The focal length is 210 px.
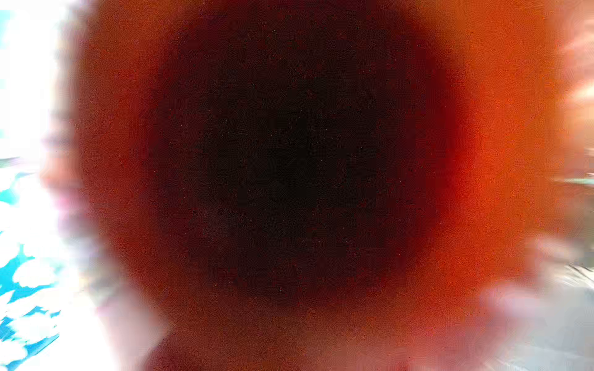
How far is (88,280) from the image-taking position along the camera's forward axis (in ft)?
0.199

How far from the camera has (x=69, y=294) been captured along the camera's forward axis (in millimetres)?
62

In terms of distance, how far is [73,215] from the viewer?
0.064 m

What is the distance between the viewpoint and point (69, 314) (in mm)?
66
